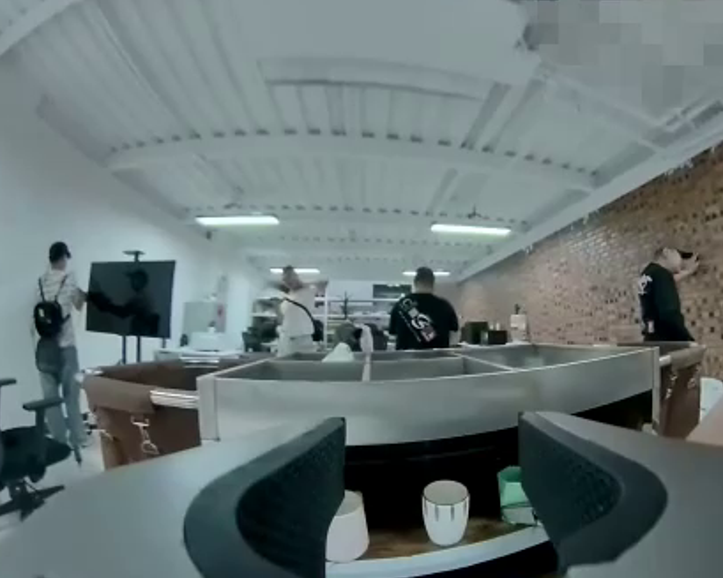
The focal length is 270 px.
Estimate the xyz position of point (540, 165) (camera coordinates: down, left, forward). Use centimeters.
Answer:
(-147.7, -198.9, 243.6)

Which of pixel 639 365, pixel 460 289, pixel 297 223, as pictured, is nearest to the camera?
pixel 639 365

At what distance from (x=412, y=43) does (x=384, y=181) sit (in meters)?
2.255

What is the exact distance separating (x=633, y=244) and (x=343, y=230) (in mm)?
4440

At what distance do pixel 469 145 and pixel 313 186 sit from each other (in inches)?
83.46

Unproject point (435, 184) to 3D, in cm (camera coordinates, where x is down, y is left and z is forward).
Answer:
(-140.9, -94.1, 331.3)

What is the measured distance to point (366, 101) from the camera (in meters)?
1.997

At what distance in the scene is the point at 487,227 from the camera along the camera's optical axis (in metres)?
3.532

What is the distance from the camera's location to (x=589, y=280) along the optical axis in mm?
2529

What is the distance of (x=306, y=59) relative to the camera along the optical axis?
1.338 meters

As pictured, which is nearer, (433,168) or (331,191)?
(433,168)

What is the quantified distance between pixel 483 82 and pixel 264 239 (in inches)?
184.61

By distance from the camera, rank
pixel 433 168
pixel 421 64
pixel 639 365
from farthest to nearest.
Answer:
pixel 433 168 → pixel 421 64 → pixel 639 365

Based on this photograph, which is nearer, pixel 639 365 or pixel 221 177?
pixel 639 365

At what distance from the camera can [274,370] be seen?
0.540 meters

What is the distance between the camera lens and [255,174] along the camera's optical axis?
328.9cm

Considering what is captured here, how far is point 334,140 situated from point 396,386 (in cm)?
269.0

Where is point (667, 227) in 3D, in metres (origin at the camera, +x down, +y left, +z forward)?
(-0.610, -2.823, 1.421)

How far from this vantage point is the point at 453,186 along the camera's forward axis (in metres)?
3.314

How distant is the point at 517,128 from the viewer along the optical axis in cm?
199.7

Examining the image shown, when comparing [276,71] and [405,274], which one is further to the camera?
[405,274]

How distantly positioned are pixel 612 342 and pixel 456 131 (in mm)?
2899

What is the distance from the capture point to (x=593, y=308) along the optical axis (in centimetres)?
245.0
